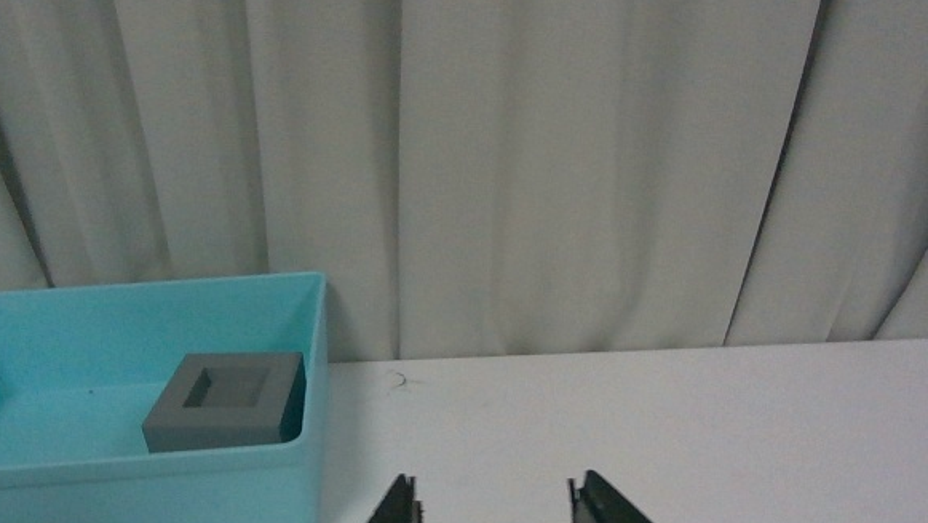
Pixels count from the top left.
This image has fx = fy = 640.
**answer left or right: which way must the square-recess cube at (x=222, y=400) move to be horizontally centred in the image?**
Right.

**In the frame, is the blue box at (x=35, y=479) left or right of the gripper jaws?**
Left.

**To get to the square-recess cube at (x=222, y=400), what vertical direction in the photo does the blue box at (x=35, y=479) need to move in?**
Up.

